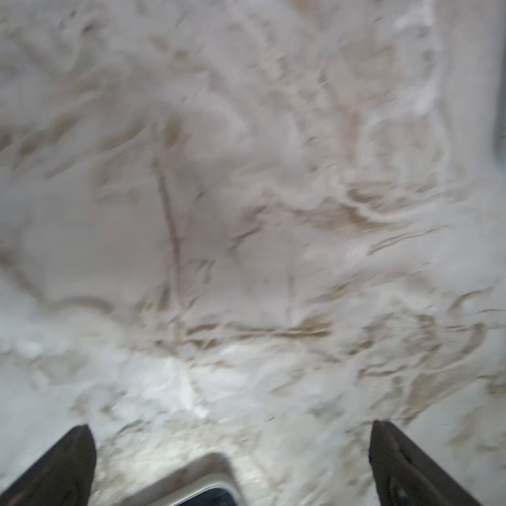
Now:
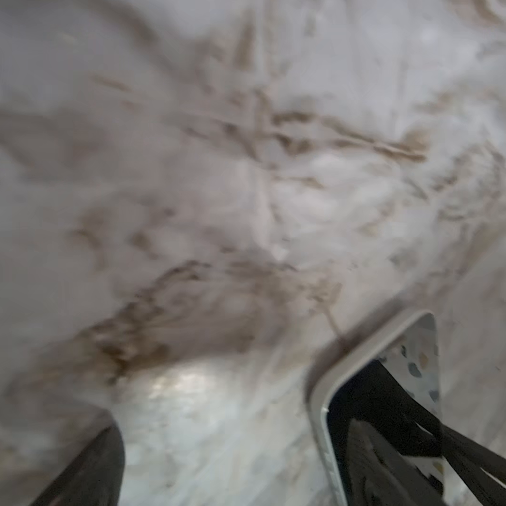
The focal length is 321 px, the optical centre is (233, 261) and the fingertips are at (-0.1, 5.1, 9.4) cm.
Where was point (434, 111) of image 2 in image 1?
[330, 299]
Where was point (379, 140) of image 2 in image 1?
[278, 328]
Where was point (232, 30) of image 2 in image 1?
[156, 293]
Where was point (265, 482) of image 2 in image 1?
out of view
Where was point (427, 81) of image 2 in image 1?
[317, 282]
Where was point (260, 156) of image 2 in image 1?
[180, 354]
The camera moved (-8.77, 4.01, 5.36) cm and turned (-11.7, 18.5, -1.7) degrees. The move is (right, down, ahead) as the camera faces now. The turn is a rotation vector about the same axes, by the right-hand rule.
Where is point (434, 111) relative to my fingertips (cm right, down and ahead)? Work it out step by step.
Same point in image 1: (330, 299)
Lens distortion: small
Without the rotation = (330, 299) rotated by (11.7, -18.5, 1.7) degrees = (223, 234)
Disparity in x = 223 - 434 = -211 px
Pixels from centre = 223 - 233 = -10 px
Depth = (focal length · move right - pixels from centre · move ahead) / disparity = (321 · (-8.77) - (-10) · 5.36) / (-211) = (-2815.17 - (-53.6)) / (-211) = -2761.57 / (-211) = 13.1 cm
Right of the camera ≈ 8.2 cm
Down from the camera ≈ -5.8 cm
Offset = (right, down, depth) - fingertips = (8.2, -5.8, 13.1) - (-0.1, 5.1, 9.4) = (8.3, -10.9, 3.7) cm
Between the fingers? no
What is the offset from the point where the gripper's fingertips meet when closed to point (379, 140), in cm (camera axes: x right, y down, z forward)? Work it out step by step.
Same point in image 1: (278, 328)
Lens distortion: small
Without the rotation = (278, 328) rotated by (11.7, -18.5, 1.7) degrees = (172, 261)
Disparity in x = 172 - 379 = -207 px
Pixels from centre = 172 - 233 = -61 px
Depth = (focal length · move right - pixels from centre · move ahead) / disparity = (321 · (-8.77) - (-61) · 5.36) / (-207) = (-2815.17 - (-326.96)) / (-207) = -2488.21 / (-207) = 12.0 cm
Right of the camera ≈ 5.5 cm
Down from the camera ≈ -4.3 cm
Offset = (right, down, depth) - fingertips = (5.5, -4.3, 12.0) - (-0.1, 5.1, 9.4) = (5.6, -9.4, 2.6) cm
Between the fingers? no
